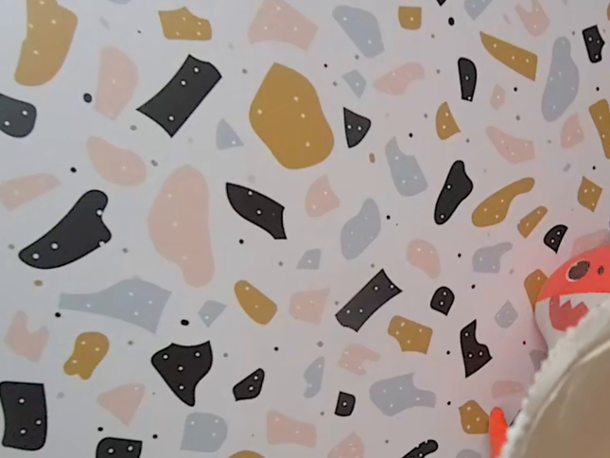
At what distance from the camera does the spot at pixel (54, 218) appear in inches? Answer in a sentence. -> It's roughly 18.6 inches from the lens.
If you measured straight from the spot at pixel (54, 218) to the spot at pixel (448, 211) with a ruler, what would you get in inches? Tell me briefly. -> About 10.7 inches.
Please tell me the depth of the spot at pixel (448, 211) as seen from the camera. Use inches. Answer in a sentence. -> It's roughly 20.7 inches from the lens.
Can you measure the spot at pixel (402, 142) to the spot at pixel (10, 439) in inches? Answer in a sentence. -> My estimate is 12.9 inches.
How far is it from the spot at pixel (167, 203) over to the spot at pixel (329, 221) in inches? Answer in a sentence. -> It comes to 4.3 inches.
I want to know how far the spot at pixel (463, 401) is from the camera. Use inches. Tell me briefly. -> Approximately 21.2 inches.
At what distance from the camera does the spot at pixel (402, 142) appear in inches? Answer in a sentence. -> The camera is 20.2 inches from the spot at pixel (402, 142).
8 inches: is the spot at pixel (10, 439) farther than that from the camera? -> yes
